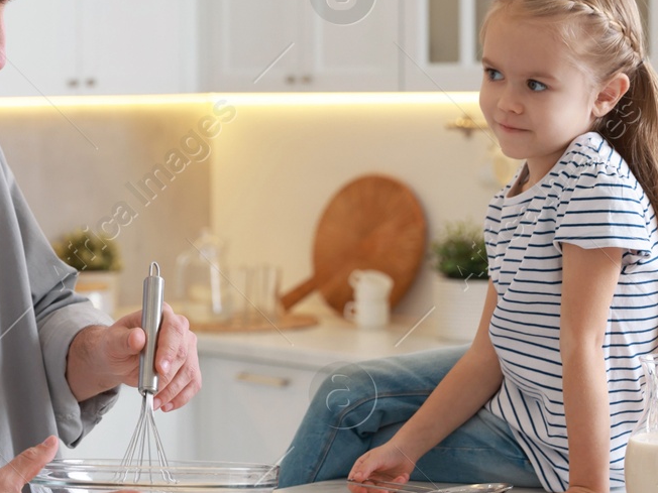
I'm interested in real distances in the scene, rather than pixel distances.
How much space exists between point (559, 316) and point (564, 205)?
119mm

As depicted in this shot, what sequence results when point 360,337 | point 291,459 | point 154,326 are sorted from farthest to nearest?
point 360,337
point 291,459
point 154,326

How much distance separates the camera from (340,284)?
151 inches

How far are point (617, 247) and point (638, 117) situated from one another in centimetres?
23

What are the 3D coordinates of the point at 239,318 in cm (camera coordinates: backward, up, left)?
(-372, -17, 22)

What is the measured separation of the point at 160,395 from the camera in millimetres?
1520

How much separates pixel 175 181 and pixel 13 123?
0.56 metres

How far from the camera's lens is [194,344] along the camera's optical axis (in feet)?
5.10

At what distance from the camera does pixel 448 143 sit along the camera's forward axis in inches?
145

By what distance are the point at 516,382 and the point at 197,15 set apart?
2305 mm

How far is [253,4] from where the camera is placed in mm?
3732

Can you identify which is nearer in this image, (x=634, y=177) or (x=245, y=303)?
(x=634, y=177)

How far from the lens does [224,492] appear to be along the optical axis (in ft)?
4.23

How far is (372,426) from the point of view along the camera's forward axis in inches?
68.8

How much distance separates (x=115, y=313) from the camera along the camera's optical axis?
151 inches

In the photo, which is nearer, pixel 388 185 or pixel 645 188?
pixel 645 188

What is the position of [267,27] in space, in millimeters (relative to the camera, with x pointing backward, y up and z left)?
(-3711, 528, 146)

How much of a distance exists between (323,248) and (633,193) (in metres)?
2.27

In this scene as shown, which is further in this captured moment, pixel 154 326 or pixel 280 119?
pixel 280 119

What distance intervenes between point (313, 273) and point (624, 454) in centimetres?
228

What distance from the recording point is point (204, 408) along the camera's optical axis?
364 cm

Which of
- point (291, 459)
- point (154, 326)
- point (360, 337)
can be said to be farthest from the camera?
point (360, 337)

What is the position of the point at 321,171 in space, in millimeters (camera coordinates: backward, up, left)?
(-3946, 190, 20)
